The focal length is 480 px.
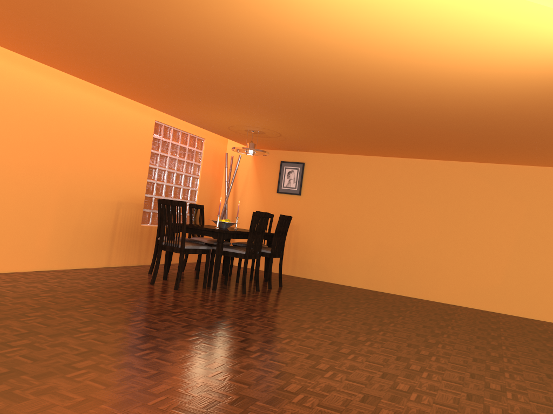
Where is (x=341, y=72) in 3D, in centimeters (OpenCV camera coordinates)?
(41, -85, 301)

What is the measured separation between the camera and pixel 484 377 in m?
2.74

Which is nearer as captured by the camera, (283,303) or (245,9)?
(245,9)

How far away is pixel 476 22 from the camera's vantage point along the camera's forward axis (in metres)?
2.10

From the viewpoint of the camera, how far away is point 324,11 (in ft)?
7.15

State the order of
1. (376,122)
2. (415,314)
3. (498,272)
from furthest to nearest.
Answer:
(498,272), (415,314), (376,122)

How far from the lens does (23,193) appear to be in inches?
163

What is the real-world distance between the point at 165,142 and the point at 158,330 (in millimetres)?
3424

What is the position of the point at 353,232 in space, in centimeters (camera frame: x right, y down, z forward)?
(100, 33, 624)

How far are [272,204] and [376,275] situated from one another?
1.74m

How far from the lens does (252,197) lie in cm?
689

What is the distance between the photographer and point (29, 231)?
4.24 meters

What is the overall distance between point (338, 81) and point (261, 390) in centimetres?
204

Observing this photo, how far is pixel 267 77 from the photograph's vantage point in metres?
3.33

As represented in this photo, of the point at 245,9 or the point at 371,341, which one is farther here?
the point at 371,341

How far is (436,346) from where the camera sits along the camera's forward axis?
132 inches

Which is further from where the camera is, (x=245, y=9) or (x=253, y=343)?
(x=253, y=343)

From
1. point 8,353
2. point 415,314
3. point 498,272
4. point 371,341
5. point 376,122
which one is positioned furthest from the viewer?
point 498,272

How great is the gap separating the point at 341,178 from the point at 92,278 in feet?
11.2

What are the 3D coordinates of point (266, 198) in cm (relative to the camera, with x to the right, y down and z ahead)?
(-14, -13, 680)

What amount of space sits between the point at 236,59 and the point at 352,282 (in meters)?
3.92

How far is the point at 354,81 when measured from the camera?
3.16 m

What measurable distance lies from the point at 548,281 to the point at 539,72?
3.51 metres
